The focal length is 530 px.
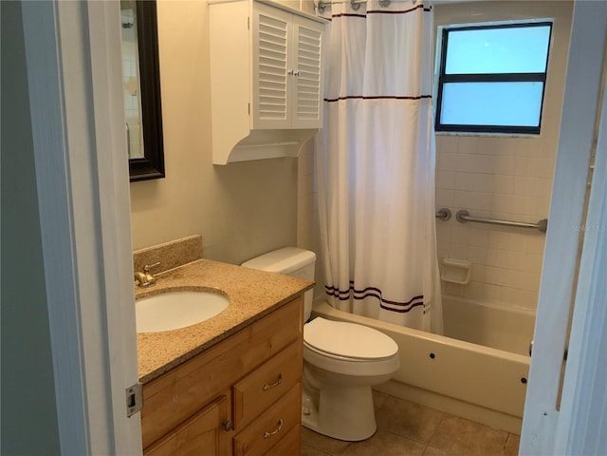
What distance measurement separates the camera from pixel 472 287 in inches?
131

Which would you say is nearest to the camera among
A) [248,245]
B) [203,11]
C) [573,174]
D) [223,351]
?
[573,174]

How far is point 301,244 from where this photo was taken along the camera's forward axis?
2939 mm

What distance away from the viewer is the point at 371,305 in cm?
289

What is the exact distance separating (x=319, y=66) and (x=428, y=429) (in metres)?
1.76

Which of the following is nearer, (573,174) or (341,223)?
(573,174)

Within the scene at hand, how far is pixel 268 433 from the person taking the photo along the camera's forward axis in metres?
1.86

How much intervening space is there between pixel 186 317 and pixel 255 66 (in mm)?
976

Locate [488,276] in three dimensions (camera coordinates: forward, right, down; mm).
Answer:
(3264, 1133, 298)

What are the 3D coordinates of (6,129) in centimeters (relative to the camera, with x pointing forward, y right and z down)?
(88, -49, -16)

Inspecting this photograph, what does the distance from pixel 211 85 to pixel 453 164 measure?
1707 millimetres

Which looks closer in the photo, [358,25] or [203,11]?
[203,11]

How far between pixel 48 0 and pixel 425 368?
235 cm

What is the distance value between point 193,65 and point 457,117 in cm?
184

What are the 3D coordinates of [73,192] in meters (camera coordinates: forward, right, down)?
(0.82, -0.35, -0.05)

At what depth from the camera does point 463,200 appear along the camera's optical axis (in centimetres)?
325

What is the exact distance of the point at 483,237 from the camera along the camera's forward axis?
10.6 feet

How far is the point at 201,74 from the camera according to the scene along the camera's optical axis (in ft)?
6.80

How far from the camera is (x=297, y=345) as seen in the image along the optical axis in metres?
1.94

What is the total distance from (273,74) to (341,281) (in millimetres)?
1209

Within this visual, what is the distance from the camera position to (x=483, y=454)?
2342mm

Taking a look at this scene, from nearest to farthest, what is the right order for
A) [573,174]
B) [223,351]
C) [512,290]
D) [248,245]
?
1. [573,174]
2. [223,351]
3. [248,245]
4. [512,290]

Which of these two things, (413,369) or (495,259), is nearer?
(413,369)
